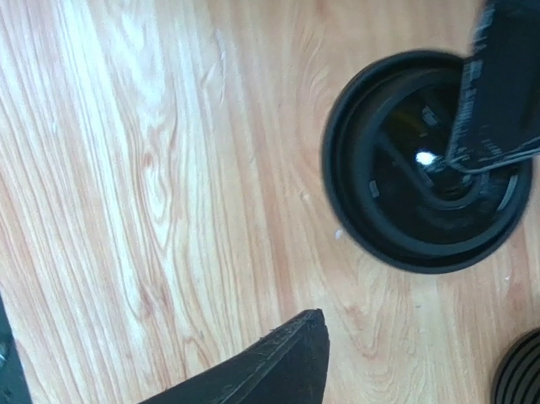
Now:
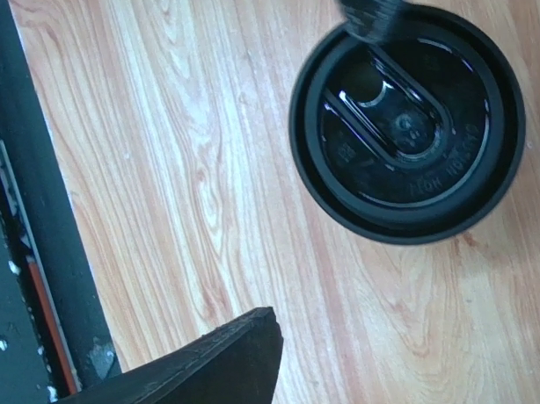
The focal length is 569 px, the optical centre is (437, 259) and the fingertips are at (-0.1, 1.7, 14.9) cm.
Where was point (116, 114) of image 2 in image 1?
[42, 76]
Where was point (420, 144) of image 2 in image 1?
[458, 194]
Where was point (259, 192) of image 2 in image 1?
[215, 186]
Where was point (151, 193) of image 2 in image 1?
[83, 173]
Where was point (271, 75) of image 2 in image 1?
[240, 64]
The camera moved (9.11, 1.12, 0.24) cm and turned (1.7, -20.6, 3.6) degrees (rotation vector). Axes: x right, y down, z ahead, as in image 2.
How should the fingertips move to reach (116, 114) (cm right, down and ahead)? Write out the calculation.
Same point in image 1: (42, 76)
Lens distortion: small
Without the rotation = (42, 76) rotated by (-1.7, 20.6, -3.6) degrees = (287, 136)
Shift in x = 287 - 116 = 171 px
Pixels from centre = 287 - 437 = -150 px
Depth = (focal length * move right - pixels from centre * move ahead) / shift = (569 * 9.11 - (-150) * 0.24) / 171 = (5183.59 - (-36)) / 171 = 5219.59 / 171 = 30.5 cm
Right of the camera ~ -17.4 cm
Down from the camera ~ -7.9 cm
Offset = (right, down, depth) - fingertips = (-17.4, -7.9, 30.5) - (-0.1, 1.7, 14.9) = (-17.3, -9.6, 15.6) cm
Would closing now pinch that exact spot? no
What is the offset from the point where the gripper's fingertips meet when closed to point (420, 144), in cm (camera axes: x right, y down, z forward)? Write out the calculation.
Same point in image 1: (458, 194)
Lens distortion: small
Without the rotation = (458, 194) rotated by (-1.7, 20.6, -3.6) degrees = (671, 199)
Shift in x = 671 - 420 = 251 px
Pixels from centre = 671 - 437 = 234 px
Depth = (focal length * move right - pixels from centre * move ahead) / shift = (569 * 9.11 - 234 * 0.24) / 251 = (5183.59 - 56.16) / 251 = 5127.43 / 251 = 20.4 cm
Right of the camera = (x - centre x) * depth / focal length = (420 - 437) * 20.4 / 569 = -0.6 cm
Down from the camera = (y - centre y) * depth / focal length = (144 - 259) * 20.4 / 569 = -4.1 cm
Offset = (right, down, depth) - fingertips = (-0.6, -4.1, 20.4) - (-0.1, 1.7, 14.9) = (-0.5, -5.8, 5.5) cm
Would closing now pinch that exact spot? no
